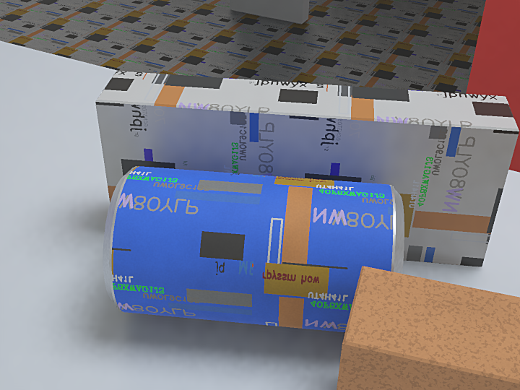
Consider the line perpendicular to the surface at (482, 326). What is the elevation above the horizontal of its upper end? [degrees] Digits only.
90
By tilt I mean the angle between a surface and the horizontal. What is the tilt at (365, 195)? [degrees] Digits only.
2
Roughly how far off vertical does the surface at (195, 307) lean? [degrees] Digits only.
13
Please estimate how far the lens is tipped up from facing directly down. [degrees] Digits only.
54
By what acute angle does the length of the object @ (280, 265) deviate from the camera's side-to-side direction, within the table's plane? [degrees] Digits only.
6
